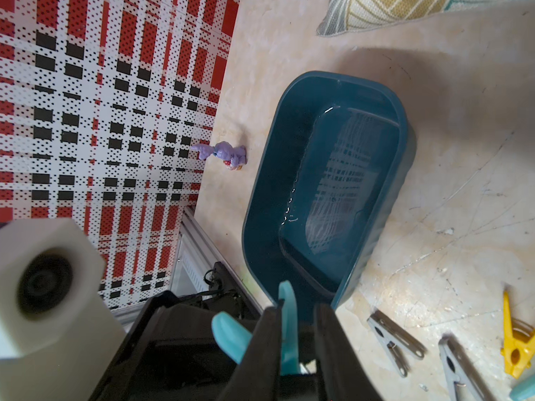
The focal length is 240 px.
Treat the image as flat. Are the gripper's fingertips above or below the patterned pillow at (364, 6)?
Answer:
The gripper's fingertips appear below the patterned pillow at (364, 6) in the image.
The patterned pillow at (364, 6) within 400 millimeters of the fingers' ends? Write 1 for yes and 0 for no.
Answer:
1
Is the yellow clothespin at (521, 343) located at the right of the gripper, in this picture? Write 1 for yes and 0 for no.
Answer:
1
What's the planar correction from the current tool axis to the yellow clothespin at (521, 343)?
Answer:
The gripper should go 16.1 centimeters right and 8.3 centimeters down.
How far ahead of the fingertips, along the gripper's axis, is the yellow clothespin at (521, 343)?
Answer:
Estimated 4.7 centimeters.
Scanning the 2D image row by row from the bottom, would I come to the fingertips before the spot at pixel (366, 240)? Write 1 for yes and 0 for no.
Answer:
1.
